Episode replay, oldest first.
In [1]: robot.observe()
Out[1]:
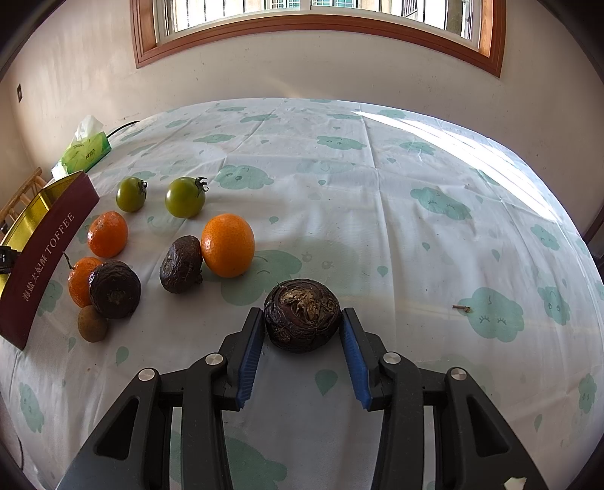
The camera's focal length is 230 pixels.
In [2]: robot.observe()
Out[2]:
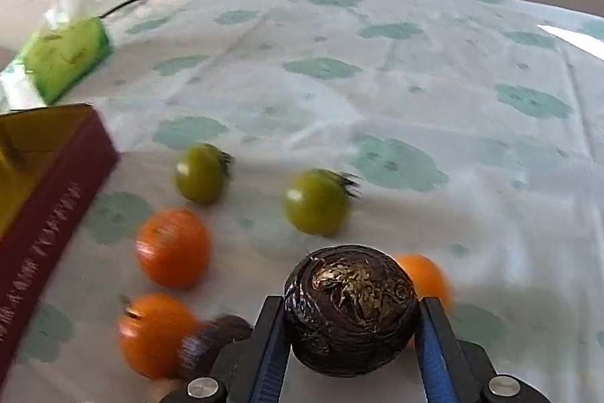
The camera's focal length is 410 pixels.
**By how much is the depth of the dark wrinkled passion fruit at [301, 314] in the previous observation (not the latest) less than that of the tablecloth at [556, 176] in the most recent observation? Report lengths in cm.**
14.6 cm

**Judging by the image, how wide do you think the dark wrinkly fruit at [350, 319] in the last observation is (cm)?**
~3.7 cm

